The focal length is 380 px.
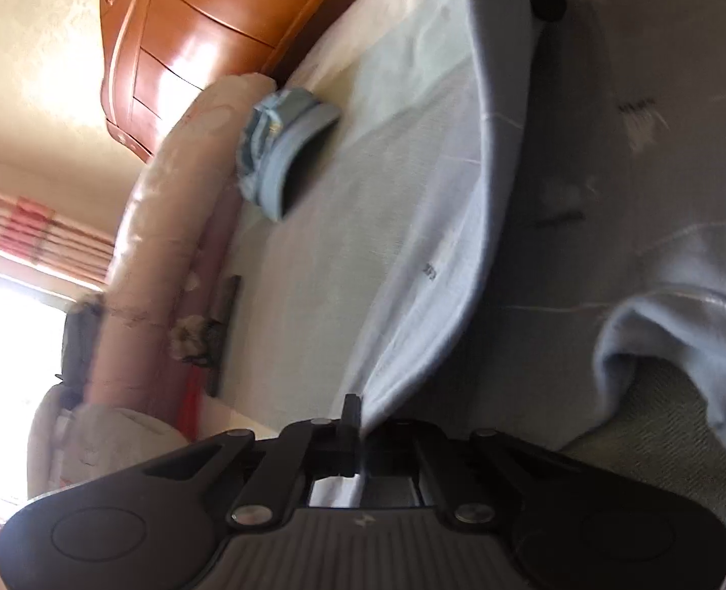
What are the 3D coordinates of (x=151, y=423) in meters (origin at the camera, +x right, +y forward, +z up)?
(-0.274, 0.412, -0.162)

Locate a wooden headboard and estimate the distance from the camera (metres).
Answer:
(190, 48), 0.763 metres

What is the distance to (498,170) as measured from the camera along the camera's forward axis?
0.327 feet

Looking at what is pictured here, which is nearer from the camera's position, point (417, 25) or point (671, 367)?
point (671, 367)

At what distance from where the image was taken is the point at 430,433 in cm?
9.7

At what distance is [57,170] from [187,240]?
1.879 meters

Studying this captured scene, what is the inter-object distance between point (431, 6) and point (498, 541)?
0.389 m

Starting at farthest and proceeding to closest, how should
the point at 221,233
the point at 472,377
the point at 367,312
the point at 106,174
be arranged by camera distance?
the point at 106,174 > the point at 221,233 > the point at 367,312 > the point at 472,377

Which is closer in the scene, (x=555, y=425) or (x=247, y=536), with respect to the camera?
(x=247, y=536)

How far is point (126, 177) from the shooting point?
1669 millimetres

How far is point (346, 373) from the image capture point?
0.205m

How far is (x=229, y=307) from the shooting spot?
1.541ft

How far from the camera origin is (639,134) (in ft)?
0.295

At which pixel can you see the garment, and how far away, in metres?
(444, 200), 0.177 metres

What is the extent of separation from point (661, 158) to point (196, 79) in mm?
1116

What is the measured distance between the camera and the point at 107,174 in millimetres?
1635

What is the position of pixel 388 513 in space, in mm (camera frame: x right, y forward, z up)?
(5, 59, -38)

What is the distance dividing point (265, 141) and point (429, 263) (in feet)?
1.191

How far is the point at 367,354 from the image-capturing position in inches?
7.60
